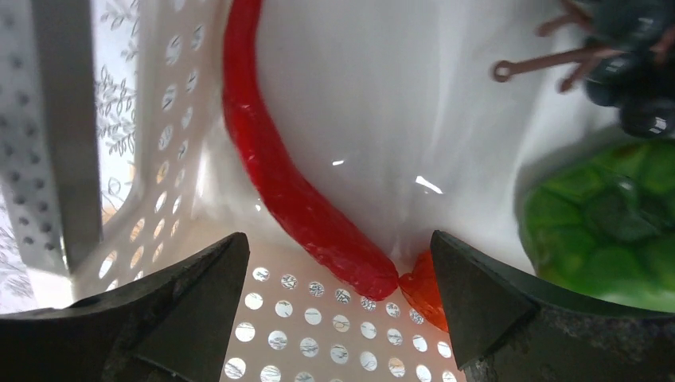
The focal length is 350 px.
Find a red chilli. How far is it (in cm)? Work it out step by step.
Position in the image: (271, 159)
Opposite edges: (226, 28), (355, 289)
Apparent span = √((355 − 226)² + (289 − 28)²) = 291 px
Actual span ≈ 12.3 cm
Distance from the camera = focal length × actual span / apparent span = 350 × 12.3 / 291 = 14.8 cm
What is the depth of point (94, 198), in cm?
8.2
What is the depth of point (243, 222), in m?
0.18
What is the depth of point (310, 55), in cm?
12.8
